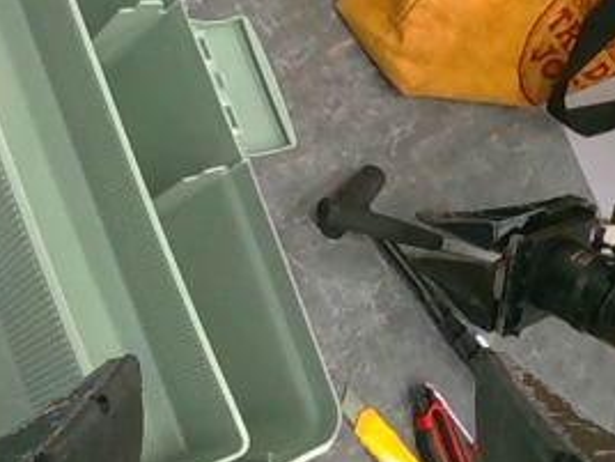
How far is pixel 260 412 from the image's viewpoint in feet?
1.676

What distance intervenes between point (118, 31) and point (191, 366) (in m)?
0.234

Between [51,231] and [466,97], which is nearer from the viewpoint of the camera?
[51,231]

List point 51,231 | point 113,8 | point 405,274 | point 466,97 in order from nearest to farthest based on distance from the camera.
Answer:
point 51,231 < point 113,8 < point 405,274 < point 466,97

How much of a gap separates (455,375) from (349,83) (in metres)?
0.255

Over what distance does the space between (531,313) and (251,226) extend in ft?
0.827

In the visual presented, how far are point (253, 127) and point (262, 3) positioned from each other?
0.719ft

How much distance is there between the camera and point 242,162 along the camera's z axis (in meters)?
0.501

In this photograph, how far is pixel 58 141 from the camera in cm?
38.7

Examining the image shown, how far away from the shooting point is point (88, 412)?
0.375 feet

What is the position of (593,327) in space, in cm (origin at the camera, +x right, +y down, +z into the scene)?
(19.6, 6.6, 61.3)

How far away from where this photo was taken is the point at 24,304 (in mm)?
242

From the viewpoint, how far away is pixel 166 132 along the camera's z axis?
532 millimetres

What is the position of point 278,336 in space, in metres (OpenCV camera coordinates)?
(-0.016, 0.059, 0.496)

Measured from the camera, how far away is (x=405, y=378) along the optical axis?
68.2 centimetres

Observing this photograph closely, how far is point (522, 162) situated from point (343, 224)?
27.6 cm

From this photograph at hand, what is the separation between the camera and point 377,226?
0.680 metres

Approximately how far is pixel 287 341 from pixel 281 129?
13.4cm

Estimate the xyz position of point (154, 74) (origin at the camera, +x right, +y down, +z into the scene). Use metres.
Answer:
(-0.089, -0.091, 0.529)

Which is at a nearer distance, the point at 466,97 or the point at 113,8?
the point at 113,8

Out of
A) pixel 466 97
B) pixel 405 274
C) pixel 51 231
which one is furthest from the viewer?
pixel 466 97

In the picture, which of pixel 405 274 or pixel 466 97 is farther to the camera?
pixel 466 97

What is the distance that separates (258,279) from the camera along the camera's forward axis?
502mm
